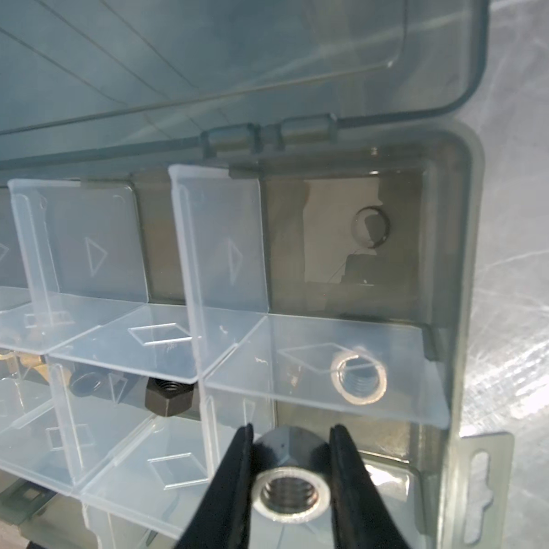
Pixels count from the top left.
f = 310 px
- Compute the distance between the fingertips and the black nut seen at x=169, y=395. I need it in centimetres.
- 8.6 cm
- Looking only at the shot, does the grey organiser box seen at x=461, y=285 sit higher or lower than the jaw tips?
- Higher
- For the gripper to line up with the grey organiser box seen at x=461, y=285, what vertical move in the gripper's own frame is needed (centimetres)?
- Up by 5.0 cm
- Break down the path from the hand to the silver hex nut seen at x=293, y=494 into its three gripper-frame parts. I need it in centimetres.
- Right by 0.1 cm, down by 0.6 cm, back by 1.1 cm
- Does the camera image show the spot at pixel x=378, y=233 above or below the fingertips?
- Above
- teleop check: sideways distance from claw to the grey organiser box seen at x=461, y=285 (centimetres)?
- Right by 4.3 cm
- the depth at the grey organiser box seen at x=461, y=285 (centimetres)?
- 7.6 cm
